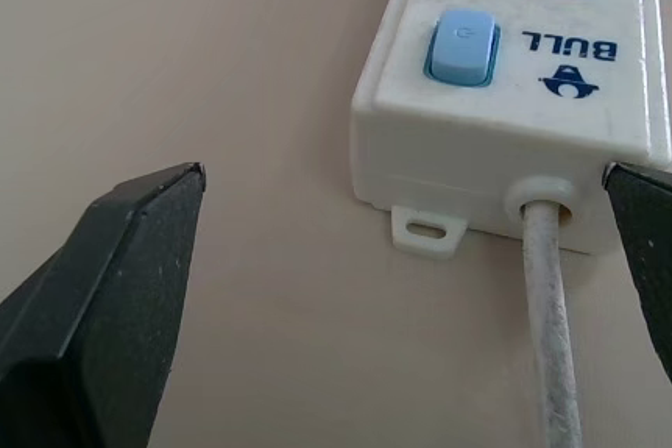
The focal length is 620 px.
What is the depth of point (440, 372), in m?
0.12
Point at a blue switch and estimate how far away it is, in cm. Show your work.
Position in the image: (465, 41)
Edge pixels: (432, 41), (495, 53)
Apparent size = √((495 - 432)² + (53 - 41)²) = 64 px
True size ≈ 1.2 cm
Depth = focal length × true size / apparent size = 620 × 1.2 / 64 = 11.6 cm
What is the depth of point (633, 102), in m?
0.11
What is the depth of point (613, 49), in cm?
12.0
